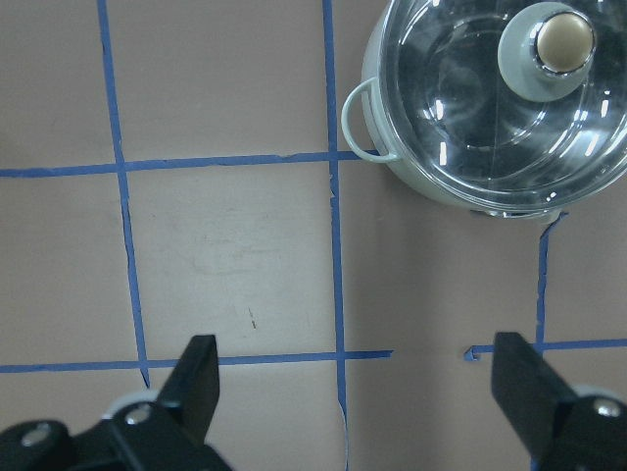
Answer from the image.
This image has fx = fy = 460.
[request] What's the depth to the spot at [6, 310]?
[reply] 54.1 cm
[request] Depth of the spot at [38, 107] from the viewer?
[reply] 50.2 cm
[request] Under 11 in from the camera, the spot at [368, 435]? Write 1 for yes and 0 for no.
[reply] 0
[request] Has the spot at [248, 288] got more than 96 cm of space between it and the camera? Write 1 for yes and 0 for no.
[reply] 0
